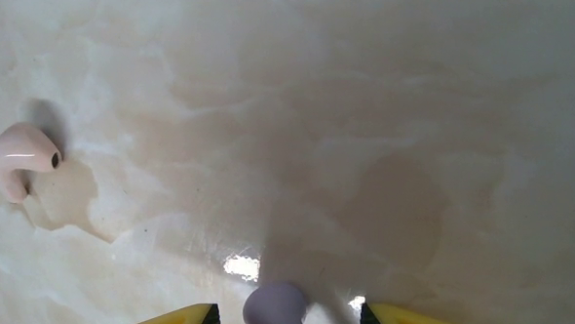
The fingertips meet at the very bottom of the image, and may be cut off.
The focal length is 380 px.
In the wrist camera image, pointing straight at the pink-beige earbud located at (22, 148) requires the gripper to move up.
Looking down the gripper's axis, the fingertips are behind the pink-beige earbud located at (22, 148) by three centimetres.
